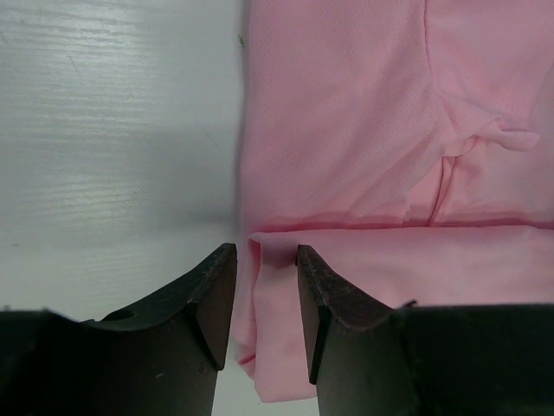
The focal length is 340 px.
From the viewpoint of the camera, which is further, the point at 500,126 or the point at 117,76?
the point at 500,126

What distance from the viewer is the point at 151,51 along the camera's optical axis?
0.131 m

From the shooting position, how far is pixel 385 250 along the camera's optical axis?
17.4 centimetres

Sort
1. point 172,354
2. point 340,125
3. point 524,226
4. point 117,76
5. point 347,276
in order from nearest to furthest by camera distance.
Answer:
point 172,354
point 117,76
point 340,125
point 347,276
point 524,226

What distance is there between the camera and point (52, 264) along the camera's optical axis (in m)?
0.158

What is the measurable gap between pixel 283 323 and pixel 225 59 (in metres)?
0.126

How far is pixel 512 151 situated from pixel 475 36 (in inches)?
2.66

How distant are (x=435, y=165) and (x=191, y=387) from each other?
0.157 meters

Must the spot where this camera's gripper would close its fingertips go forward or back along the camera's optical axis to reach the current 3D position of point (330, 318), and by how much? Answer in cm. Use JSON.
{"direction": "back", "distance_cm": 7.5}

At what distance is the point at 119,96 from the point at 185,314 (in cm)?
10.0

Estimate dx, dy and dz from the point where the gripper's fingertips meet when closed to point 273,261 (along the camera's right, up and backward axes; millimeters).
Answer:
(3, -7, -12)

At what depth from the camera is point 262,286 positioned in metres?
0.164

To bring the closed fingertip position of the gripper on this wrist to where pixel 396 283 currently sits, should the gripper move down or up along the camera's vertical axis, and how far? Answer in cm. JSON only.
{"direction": "down", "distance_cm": 2.2}

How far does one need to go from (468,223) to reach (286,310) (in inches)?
4.68

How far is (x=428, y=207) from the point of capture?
0.189 m

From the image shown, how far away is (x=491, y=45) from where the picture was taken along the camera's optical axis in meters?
0.154

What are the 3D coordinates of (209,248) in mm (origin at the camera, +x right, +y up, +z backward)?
(-36, -18, -174)

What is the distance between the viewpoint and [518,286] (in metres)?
0.210

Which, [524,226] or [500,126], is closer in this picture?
[500,126]

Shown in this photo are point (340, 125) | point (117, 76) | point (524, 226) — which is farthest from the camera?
point (524, 226)

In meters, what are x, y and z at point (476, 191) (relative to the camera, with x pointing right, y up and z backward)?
(0.109, 0.012, -0.186)

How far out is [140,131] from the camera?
0.143 m

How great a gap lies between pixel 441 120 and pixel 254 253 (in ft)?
0.350

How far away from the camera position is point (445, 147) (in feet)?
0.525

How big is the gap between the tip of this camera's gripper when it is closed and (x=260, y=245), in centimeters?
1.2

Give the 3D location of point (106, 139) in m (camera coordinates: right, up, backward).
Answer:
(-0.072, 0.031, -0.141)
